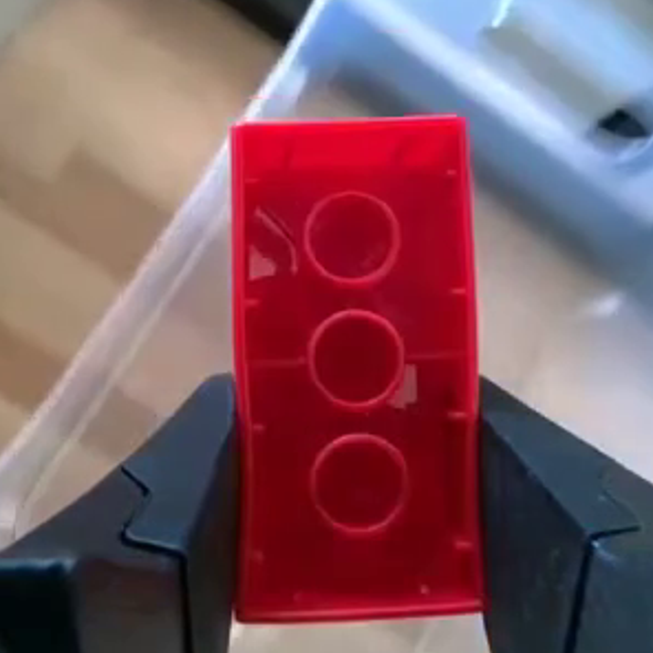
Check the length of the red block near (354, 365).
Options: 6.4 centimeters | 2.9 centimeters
6.4 centimeters
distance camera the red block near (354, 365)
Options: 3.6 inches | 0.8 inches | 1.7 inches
3.6 inches
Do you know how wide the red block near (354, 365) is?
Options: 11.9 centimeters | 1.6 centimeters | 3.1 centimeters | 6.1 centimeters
3.1 centimeters
